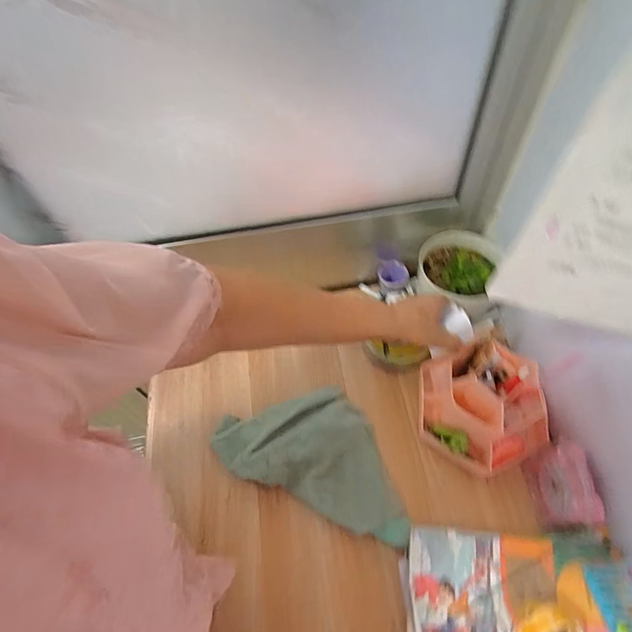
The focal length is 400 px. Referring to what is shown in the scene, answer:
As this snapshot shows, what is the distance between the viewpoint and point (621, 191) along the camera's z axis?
0.269m

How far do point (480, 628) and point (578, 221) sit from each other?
0.454 meters

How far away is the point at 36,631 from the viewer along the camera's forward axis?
21.2 cm

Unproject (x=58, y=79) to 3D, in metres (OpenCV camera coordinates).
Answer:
(-0.250, -0.233, 0.419)

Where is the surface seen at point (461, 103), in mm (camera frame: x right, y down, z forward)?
(290, -420, 765)

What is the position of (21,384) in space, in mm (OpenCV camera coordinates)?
(-137, 32, 203)

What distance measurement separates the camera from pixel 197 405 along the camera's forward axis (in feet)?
2.117

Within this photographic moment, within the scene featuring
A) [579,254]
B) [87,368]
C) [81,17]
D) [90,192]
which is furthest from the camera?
[90,192]

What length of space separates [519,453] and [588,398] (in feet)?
0.381

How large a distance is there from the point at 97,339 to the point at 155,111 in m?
0.305

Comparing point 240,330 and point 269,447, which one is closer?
point 240,330

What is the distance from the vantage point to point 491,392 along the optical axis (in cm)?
49.3

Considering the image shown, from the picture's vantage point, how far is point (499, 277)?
0.318m

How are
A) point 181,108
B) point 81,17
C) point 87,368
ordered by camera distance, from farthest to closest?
point 181,108
point 81,17
point 87,368

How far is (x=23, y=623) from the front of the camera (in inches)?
8.18

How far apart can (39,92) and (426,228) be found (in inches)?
20.82

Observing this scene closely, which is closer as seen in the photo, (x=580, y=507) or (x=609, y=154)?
(x=609, y=154)

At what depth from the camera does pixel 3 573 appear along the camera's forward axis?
0.200m

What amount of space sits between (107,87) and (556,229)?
45.0 centimetres

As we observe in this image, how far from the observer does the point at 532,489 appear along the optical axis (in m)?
0.526

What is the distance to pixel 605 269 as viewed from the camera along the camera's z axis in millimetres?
304

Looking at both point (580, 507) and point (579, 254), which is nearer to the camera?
point (579, 254)
